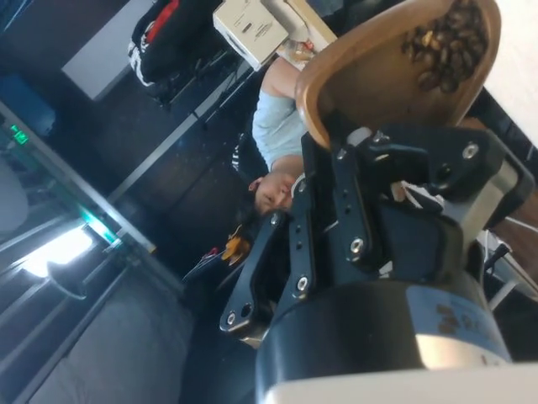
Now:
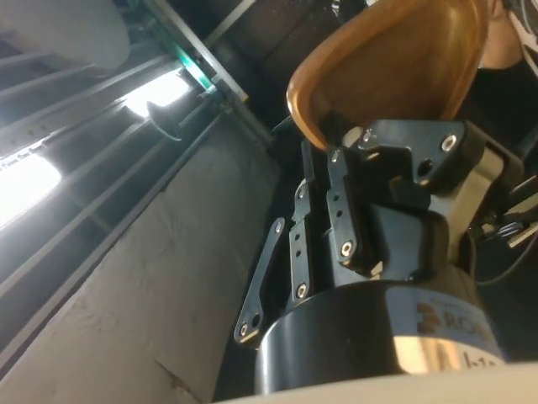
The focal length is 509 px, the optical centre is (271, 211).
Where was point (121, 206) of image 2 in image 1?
[18, 380]
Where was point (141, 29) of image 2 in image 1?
[40, 191]
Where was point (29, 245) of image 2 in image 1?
out of view
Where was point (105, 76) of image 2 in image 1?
[1, 239]
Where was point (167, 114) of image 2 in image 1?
[69, 272]
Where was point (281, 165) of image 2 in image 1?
[193, 313]
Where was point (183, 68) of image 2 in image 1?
[86, 225]
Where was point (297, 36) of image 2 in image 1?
[199, 188]
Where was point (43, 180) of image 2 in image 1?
out of view
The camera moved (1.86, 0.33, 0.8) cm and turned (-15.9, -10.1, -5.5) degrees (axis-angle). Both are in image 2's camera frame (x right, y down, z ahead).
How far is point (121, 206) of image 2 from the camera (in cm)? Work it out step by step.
In image 1: (18, 380)
Lens distortion: small
Corrected for the turn = (18, 380) rotated by (15.9, 10.1, 5.5) degrees = (123, 209)
Shift in y = 209 − 206 = 3 px, too small to triangulate
Estimated depth ≈ 263.8 cm
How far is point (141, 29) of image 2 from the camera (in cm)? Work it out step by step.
In image 1: (40, 191)
Lens distortion: small
Corrected for the turn = (40, 191) rotated by (15.9, 10.1, 5.5) degrees = (142, 32)
Shift in y = 32 − 29 = 3 px, too small to triangulate
Estimated depth ≈ 375.8 cm
